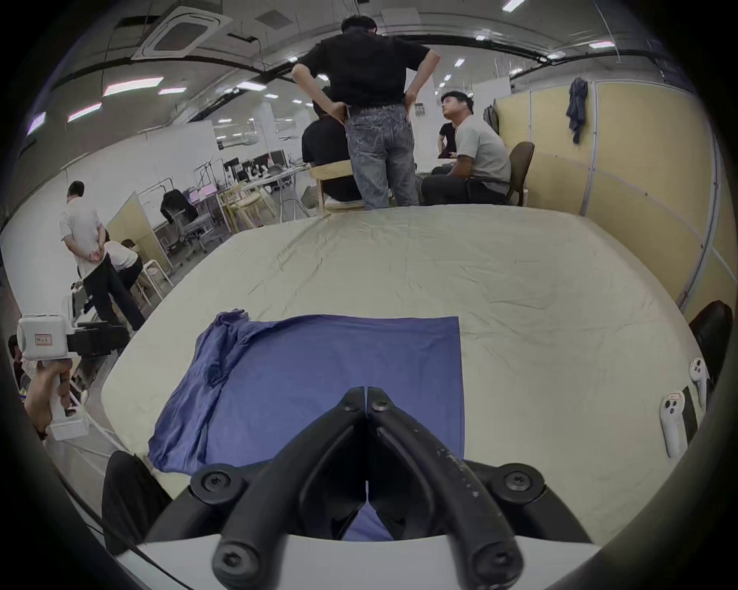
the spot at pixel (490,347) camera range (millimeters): 327
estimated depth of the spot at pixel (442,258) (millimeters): 553
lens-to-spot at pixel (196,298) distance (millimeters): 618
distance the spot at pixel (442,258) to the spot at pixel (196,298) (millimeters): 817
